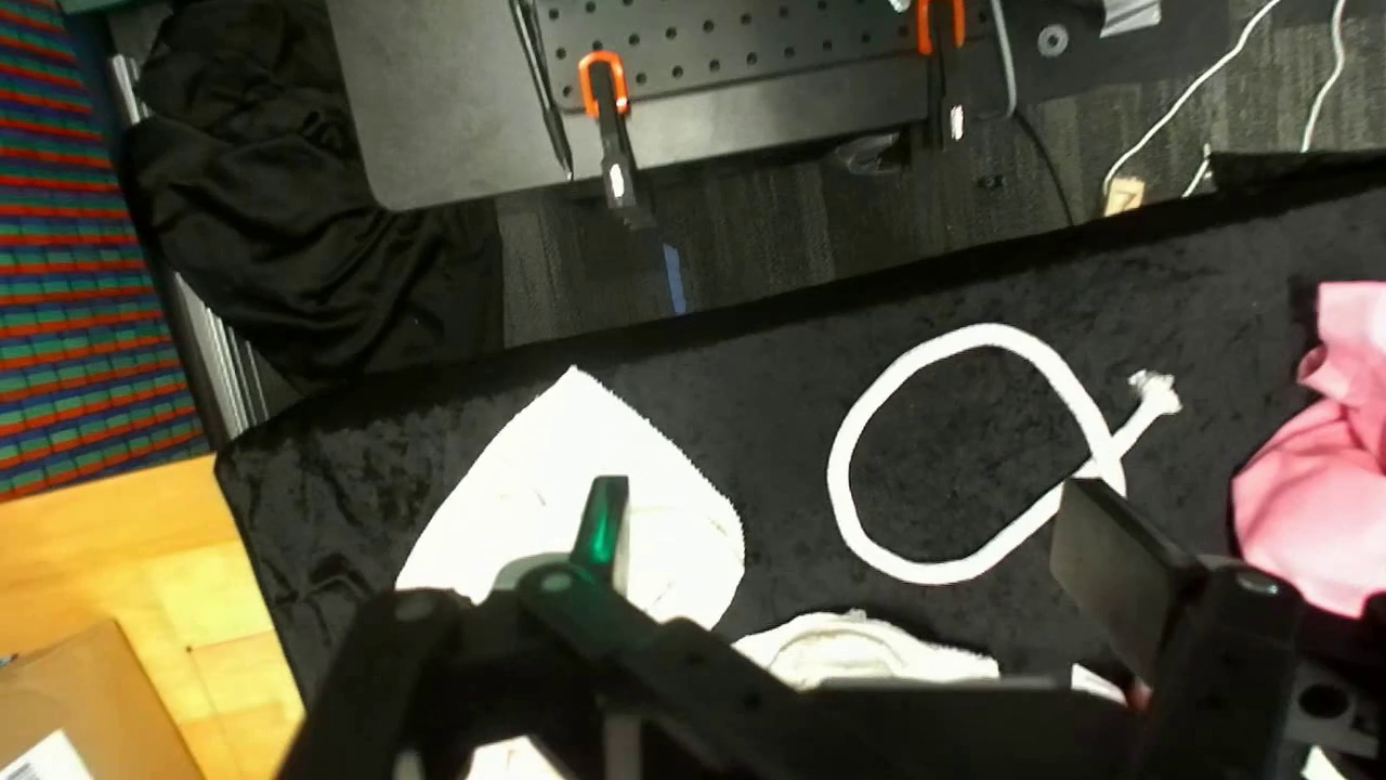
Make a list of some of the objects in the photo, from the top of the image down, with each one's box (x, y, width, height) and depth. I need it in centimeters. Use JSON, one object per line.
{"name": "black fabric", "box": [127, 0, 377, 389], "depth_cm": 135.9}
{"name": "orange and black clamp", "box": [579, 51, 75, 179], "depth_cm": 53.9}
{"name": "black fabric", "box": [217, 170, 1169, 529], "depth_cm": 57.8}
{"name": "pink cloth", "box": [1232, 283, 154, 335], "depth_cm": 49.9}
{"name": "white cable", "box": [827, 324, 353, 261], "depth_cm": 52.9}
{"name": "white cloth", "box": [396, 368, 348, 412], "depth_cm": 56.1}
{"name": "white cloth", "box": [733, 610, 266, 80], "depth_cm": 56.6}
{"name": "cardboard box", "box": [0, 621, 201, 159], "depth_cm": 55.5}

